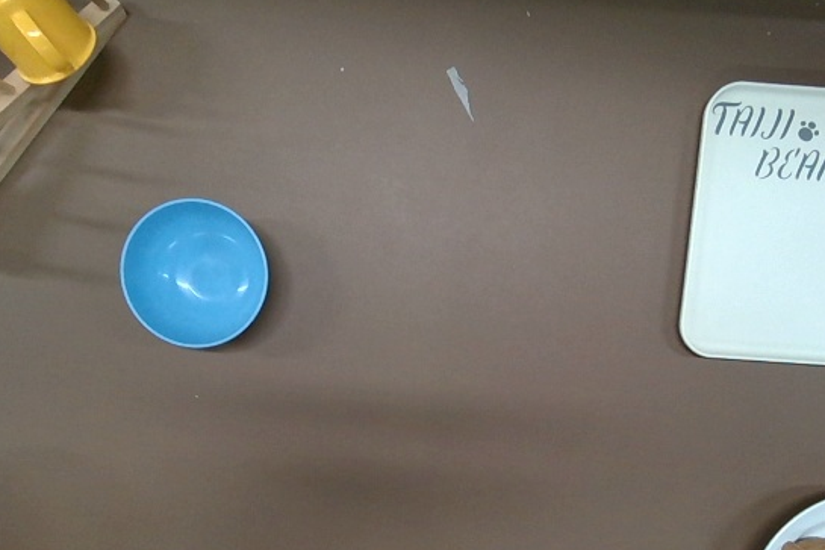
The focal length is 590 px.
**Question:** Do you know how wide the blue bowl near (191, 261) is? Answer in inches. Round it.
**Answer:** I'd estimate 5 in.

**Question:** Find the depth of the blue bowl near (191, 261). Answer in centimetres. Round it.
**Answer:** About 56 cm from the camera.

